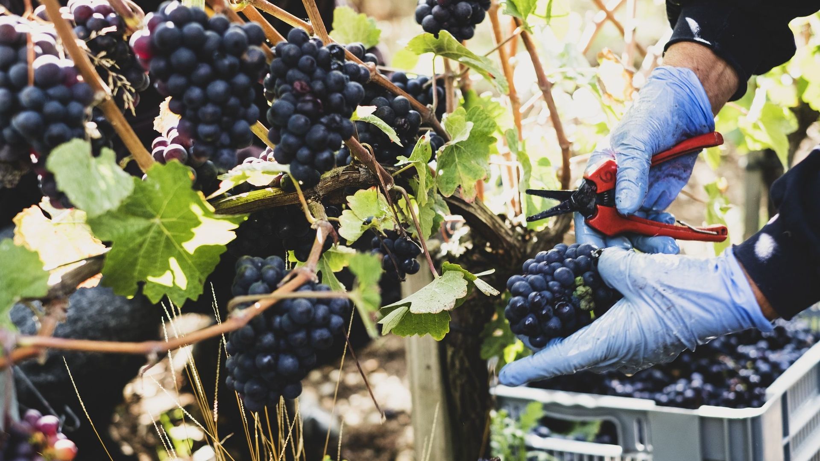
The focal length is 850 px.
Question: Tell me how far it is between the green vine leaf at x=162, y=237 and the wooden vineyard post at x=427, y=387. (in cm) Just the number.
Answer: 53.2

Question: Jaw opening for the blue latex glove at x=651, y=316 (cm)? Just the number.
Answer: 11.4

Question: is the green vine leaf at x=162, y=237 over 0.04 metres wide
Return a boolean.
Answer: True

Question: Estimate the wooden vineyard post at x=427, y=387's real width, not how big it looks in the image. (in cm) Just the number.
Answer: 4.6

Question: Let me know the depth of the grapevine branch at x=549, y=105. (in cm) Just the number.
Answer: 103.6

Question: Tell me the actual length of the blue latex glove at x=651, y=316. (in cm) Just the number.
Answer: 25.4

